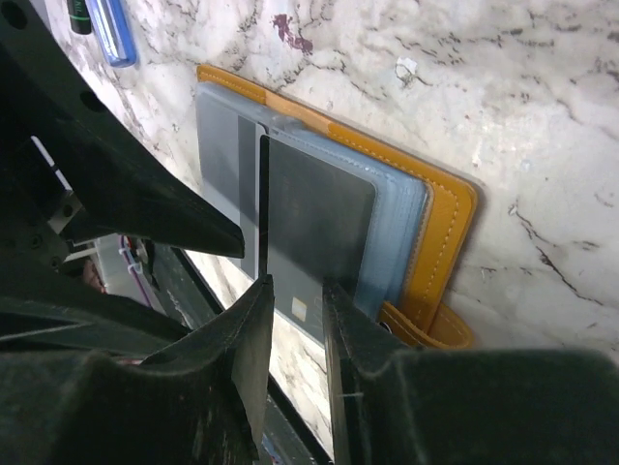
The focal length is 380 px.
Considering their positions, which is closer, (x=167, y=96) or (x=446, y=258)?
(x=446, y=258)

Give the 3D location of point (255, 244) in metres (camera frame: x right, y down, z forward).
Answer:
(-0.028, 0.005, 0.186)

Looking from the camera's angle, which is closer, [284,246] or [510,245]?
[510,245]

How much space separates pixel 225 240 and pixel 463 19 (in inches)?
4.61

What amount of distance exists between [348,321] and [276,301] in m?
0.097

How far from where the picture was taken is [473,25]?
3.56 inches

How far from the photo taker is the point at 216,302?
32.3 cm

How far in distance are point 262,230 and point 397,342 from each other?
10.5 cm

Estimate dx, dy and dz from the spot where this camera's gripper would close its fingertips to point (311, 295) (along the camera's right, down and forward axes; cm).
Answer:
(0.6, 0.6, 1.4)

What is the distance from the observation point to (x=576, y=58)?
7.7 centimetres

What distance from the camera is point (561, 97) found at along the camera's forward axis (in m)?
0.081

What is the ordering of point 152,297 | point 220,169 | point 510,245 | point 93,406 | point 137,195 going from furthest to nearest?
point 152,297
point 220,169
point 137,195
point 510,245
point 93,406

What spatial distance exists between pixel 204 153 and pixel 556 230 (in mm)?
164

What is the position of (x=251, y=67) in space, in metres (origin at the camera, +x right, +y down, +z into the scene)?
(-0.027, -0.074, 0.167)

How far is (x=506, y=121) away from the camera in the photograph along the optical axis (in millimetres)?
91

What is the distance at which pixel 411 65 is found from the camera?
10.6cm

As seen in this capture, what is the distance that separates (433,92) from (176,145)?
0.212m

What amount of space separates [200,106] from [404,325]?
0.464ft

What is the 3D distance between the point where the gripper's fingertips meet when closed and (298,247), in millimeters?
17

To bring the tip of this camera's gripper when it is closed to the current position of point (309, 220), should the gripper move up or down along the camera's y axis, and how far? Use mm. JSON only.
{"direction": "up", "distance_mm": 25}

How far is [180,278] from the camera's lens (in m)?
0.372

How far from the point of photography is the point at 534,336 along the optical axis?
102 millimetres

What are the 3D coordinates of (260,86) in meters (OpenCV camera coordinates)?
(-0.022, -0.064, 0.164)

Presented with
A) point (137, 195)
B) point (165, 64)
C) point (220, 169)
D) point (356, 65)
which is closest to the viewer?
point (356, 65)

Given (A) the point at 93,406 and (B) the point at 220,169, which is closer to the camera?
(A) the point at 93,406

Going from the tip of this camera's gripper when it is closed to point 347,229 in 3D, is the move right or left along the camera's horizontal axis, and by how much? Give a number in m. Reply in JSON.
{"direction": "right", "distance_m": 0.018}

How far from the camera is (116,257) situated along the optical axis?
2.035 ft
